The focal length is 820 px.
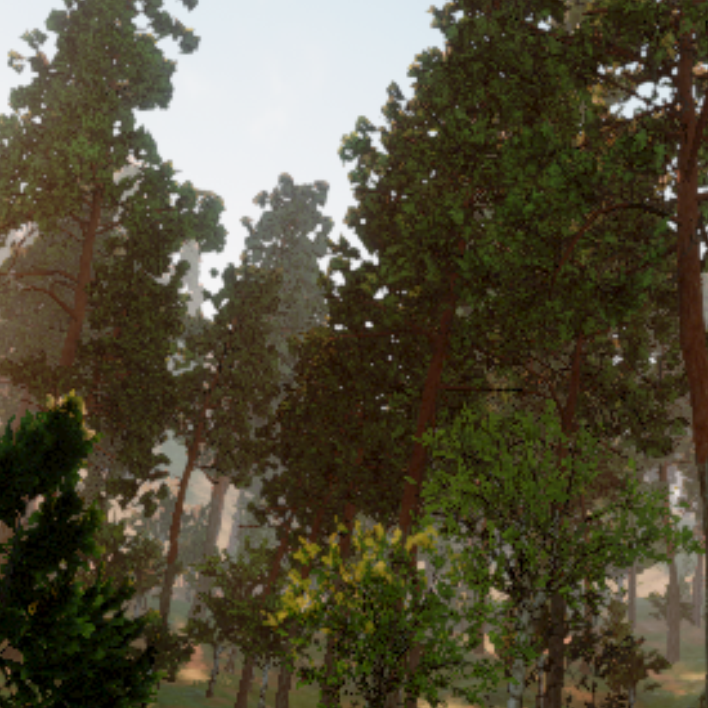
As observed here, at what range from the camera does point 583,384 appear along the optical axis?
159 ft

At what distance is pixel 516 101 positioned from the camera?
3878 centimetres

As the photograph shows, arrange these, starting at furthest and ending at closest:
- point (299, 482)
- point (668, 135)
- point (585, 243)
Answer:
point (299, 482) > point (668, 135) > point (585, 243)

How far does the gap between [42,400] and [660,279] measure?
142ft

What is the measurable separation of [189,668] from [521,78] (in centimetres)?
4746

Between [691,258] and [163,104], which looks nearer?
[691,258]

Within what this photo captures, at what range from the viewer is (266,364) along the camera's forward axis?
6149 centimetres

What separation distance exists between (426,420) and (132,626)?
2648 centimetres

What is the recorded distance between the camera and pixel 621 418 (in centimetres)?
4368

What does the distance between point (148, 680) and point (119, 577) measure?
43394 mm

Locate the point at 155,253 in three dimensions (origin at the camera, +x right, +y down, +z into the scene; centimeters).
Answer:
(-1398, -736, 6083)

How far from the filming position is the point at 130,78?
66.4 meters

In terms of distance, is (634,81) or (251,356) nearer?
(634,81)

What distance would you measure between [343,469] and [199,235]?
33200 millimetres

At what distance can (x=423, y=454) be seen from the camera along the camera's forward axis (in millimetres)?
42163

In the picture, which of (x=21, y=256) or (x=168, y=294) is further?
(x=21, y=256)

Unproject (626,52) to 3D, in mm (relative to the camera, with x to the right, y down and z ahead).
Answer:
(13322, -14693, 38600)

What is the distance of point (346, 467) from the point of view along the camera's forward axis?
4395 cm

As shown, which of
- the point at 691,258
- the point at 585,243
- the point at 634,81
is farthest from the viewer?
the point at 634,81

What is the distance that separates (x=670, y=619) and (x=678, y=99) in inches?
1944

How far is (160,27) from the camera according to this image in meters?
70.1

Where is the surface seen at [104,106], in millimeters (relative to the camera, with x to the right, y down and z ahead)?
(-18785, -19045, 64815)

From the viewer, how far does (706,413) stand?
104 feet
